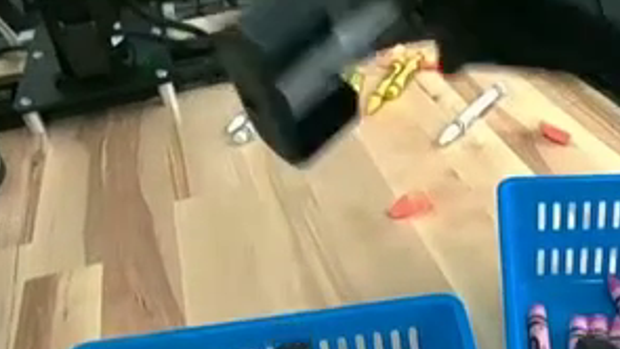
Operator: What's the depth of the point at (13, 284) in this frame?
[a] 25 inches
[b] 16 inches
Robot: [b]
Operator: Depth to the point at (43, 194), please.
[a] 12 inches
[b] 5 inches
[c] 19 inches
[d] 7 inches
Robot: [c]
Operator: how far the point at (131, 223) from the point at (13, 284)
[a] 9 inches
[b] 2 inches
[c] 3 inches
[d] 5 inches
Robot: [c]
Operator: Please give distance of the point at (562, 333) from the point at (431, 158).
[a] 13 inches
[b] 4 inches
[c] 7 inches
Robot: [c]
